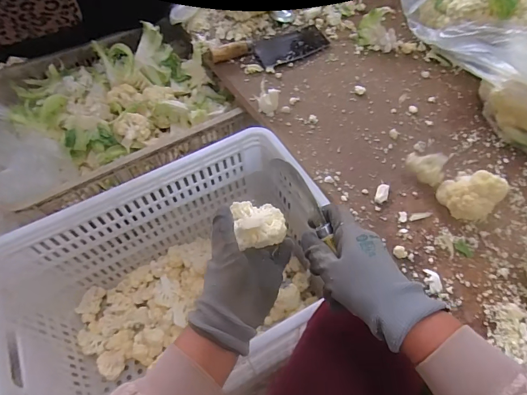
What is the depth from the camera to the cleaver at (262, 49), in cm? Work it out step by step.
Opposite edges: (213, 63), (326, 38)
True size across the view ≈ 25.9 cm
Apparent size = √((326 − 213)² + (63 − 38)²) = 116 px
Focal length ≈ 350 px
Depth = focal length × true size ÷ apparent size = 350 × 25.9 ÷ 116 = 78.1 cm
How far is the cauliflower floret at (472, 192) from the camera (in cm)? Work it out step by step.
Opposite edges: (435, 194), (507, 193)
True size across the view ≈ 11.3 cm
Apparent size = √((507 − 435)² + (194 − 193)²) = 72 px
Depth = focal length × true size ÷ apparent size = 350 × 11.3 ÷ 72 = 54.9 cm
